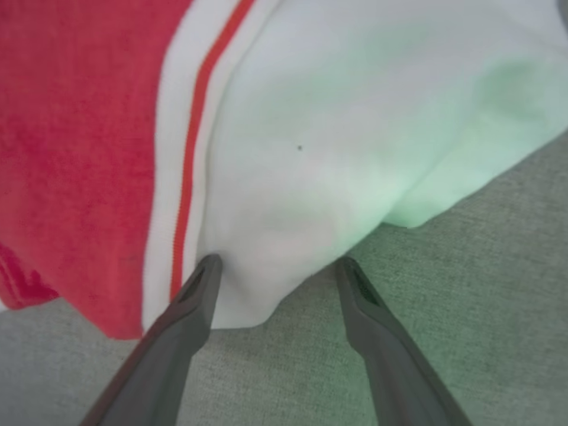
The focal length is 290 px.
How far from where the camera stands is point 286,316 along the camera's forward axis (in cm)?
10.1

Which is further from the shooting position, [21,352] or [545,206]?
[21,352]

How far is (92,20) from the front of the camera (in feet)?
0.285

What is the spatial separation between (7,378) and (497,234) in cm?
19.6

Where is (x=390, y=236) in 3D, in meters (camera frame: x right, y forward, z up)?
(0.034, 0.096, -0.008)

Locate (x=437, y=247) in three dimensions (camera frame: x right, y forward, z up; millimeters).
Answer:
(49, 95, -11)

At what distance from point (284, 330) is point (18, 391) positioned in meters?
0.119

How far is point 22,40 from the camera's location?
0.292 feet

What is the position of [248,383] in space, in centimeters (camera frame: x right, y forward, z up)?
(-1.3, 10.4, -6.2)

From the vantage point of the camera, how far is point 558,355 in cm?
9.7

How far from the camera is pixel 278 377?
0.103m

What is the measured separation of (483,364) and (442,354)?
0.56 inches

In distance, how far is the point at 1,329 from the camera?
0.111 meters

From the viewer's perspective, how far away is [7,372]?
0.372ft

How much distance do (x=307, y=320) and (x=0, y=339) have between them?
0.126 m

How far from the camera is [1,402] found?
0.116 metres

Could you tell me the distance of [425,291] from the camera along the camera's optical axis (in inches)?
3.82
